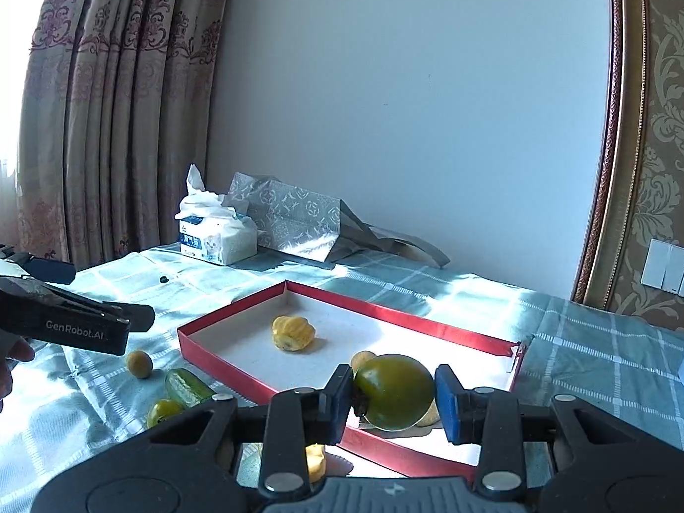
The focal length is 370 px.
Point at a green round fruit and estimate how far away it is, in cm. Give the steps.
Location: (397, 381)
Endpoints: (387, 431), (394, 353)
Size in the image = √((394 − 387)² + (431 − 353)²) = 78 px
True size ≈ 2.9 cm
Depth = focal length × true size ÷ size in the image = 370 × 2.9 ÷ 78 = 13.8 cm
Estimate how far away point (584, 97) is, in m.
0.61
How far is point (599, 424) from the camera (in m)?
0.07
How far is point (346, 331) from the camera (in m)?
0.42
